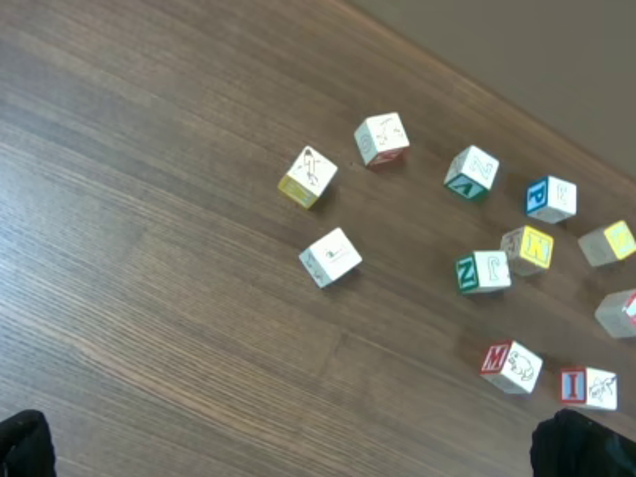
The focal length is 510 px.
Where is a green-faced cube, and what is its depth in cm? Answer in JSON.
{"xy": [482, 268], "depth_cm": 40.3}
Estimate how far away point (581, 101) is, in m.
0.47
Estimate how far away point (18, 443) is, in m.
0.08
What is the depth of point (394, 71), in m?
0.47
